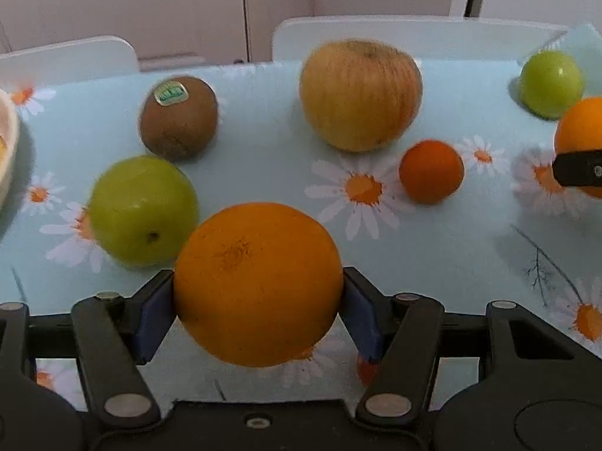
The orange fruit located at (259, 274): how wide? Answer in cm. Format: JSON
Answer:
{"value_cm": 5.2}
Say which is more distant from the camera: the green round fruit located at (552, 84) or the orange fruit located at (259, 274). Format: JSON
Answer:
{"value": "green round fruit"}
